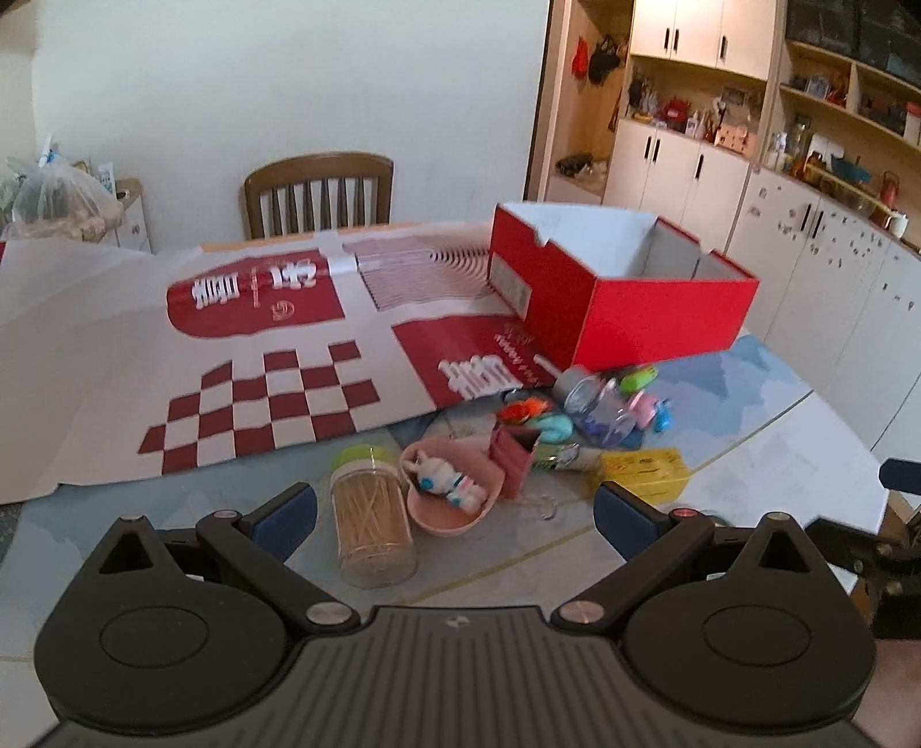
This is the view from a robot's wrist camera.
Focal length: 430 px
Of the two, the pink bowl and the red-and-white flattened carton, which one is farther back? Answer in a sentence.
The red-and-white flattened carton is more distant.

How wide should I open the fingers to get around the toothpick jar, in millimeters? Tell me briefly.
Just about 42 millimeters.

How far is the yellow box at pixel 645,475 from where the picture was taken, in millimeters? Tell me briefly.
Approximately 284 millimeters.

Given the wooden chair and the open red box at pixel 628,300, return the one farther from the camera. Answer in a sentence.
The farther one is the wooden chair.

